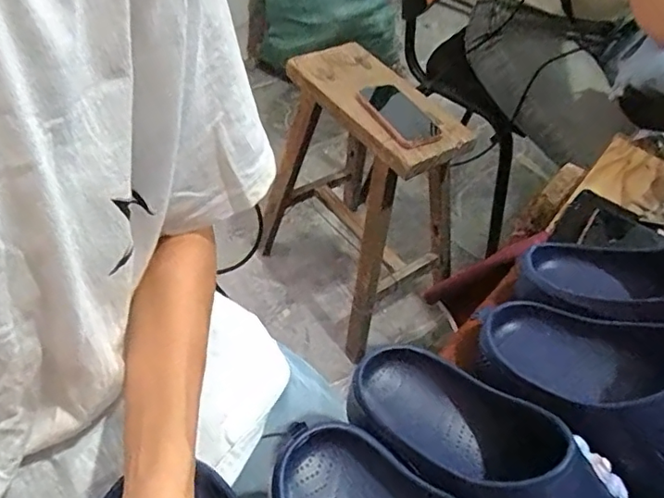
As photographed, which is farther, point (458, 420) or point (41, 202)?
point (458, 420)

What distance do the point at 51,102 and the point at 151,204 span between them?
109 millimetres

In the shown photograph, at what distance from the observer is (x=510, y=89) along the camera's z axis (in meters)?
1.101

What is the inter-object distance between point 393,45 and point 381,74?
1.061 metres

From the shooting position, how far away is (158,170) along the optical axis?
1.047ft

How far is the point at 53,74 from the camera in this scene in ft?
0.746

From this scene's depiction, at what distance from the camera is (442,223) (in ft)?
3.662

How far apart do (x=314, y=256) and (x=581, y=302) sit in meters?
1.017

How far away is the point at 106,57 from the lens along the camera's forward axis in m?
0.251

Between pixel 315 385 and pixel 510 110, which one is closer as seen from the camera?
pixel 315 385

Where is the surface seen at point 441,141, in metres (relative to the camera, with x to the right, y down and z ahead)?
(0.189, -0.186, 0.935)

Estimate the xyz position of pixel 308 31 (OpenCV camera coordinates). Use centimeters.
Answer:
(-8.0, -76.7, 191.9)

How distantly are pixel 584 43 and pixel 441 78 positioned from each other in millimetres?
299

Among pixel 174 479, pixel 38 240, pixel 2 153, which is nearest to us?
pixel 2 153

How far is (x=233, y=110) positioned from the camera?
0.344 m

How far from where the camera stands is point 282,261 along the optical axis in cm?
139.6

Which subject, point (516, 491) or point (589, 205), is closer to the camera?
point (516, 491)

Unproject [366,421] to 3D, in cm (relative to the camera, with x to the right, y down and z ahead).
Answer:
(2.4, 11.8, 37.2)

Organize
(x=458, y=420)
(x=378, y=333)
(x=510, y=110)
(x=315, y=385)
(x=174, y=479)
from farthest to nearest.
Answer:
1. (x=378, y=333)
2. (x=510, y=110)
3. (x=315, y=385)
4. (x=458, y=420)
5. (x=174, y=479)

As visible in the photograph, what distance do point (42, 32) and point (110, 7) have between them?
37mm

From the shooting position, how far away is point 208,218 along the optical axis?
0.388 meters

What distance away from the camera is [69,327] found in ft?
0.960

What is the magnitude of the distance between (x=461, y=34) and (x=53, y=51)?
114.6 centimetres
